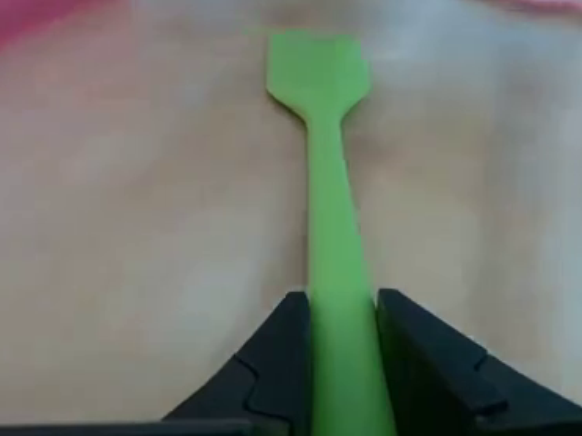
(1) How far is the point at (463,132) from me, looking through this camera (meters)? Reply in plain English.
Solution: The camera is separated from the point at (463,132) by 0.175 m.
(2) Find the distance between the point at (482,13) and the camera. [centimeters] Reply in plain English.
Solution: The depth of the point at (482,13) is 26.8 cm.
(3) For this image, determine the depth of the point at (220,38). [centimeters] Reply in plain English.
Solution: Relative to the camera, the point at (220,38) sits at a depth of 19.8 cm.
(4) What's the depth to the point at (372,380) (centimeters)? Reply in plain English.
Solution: The depth of the point at (372,380) is 8.6 cm.
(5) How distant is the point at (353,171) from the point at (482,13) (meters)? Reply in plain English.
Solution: The distance separating the point at (482,13) and the point at (353,171) is roughly 0.173 m.
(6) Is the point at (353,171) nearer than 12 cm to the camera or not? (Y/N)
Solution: N
